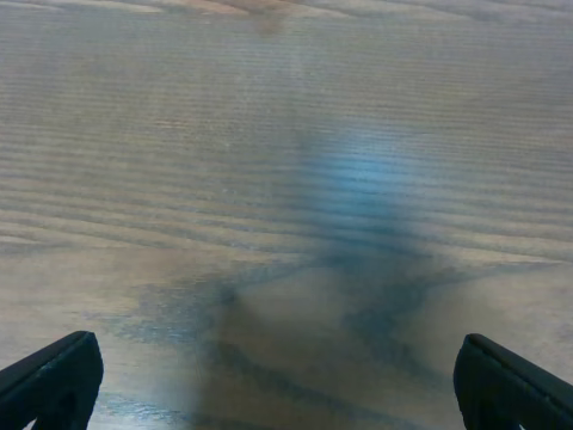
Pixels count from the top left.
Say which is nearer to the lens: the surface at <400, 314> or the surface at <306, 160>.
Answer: The closer one is the surface at <400, 314>.
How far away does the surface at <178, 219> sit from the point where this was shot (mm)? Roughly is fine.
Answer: The surface at <178, 219> sits about 206 millimeters away.
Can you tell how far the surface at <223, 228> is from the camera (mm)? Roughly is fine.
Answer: It's 204 millimeters away.
